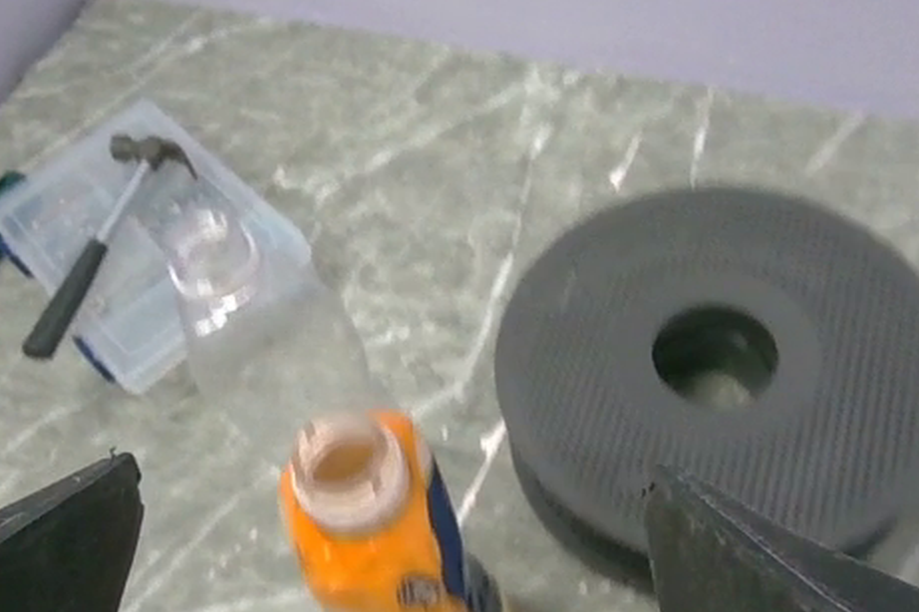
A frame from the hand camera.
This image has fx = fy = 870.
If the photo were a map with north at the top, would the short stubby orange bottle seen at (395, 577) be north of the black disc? no
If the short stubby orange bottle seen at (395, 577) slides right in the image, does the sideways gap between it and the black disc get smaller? yes
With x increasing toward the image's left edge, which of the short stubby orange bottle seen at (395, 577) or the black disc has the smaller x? the black disc
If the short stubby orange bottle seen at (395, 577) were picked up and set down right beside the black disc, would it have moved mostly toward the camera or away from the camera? away from the camera
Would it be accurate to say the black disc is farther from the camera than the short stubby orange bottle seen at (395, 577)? yes
